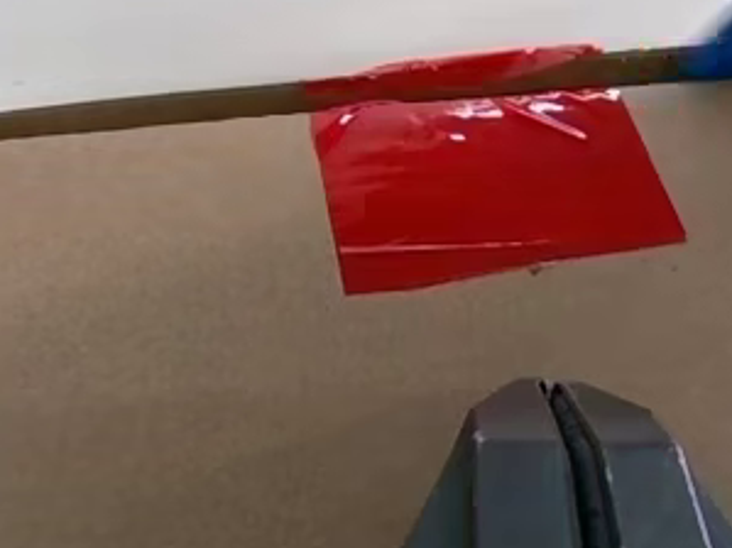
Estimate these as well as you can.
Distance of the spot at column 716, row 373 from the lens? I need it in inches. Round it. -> The spot at column 716, row 373 sits about 4 inches away.
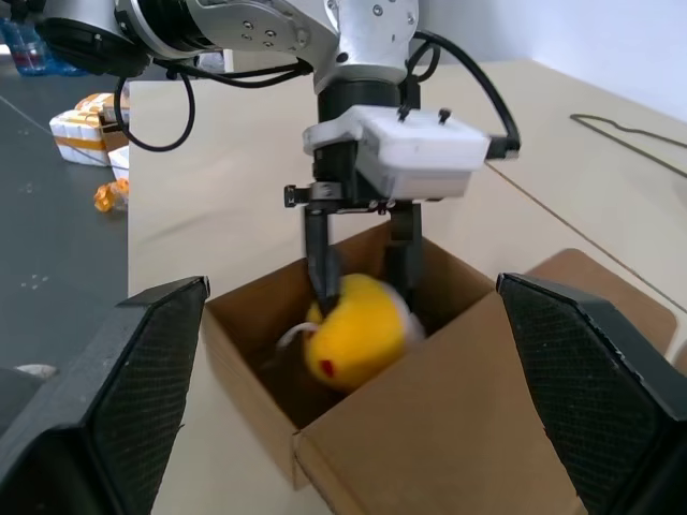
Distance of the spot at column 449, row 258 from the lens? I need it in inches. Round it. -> The spot at column 449, row 258 sits about 10 inches away.
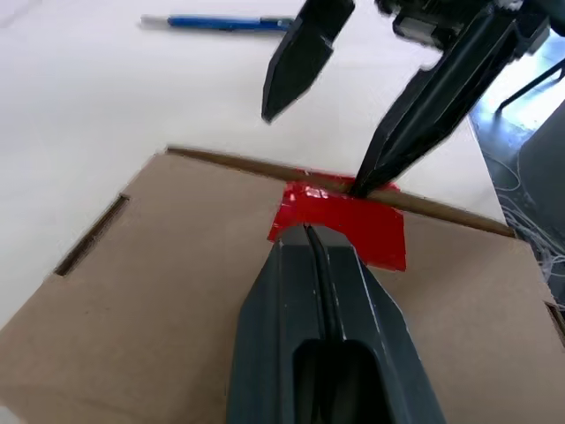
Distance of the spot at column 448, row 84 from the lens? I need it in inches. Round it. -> The spot at column 448, row 84 sits about 4 inches away.
